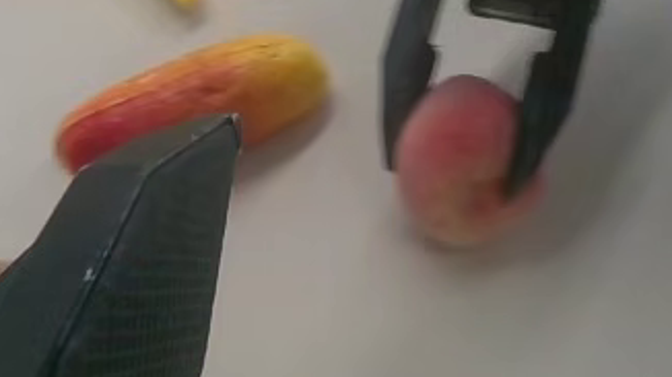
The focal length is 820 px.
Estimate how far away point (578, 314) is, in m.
0.284
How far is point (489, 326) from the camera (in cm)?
28.3
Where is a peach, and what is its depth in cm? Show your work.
Position in the image: (458, 136)
Edges: (438, 87), (489, 240)
Size in the image = sqrt((489 - 438)^2 + (240 - 87)^2) = 161 px
Physical size: about 5.8 cm
Distance = focal length * physical size / size in the image = 820 * 5.8 / 161 = 29.5 cm
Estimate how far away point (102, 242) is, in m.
0.066
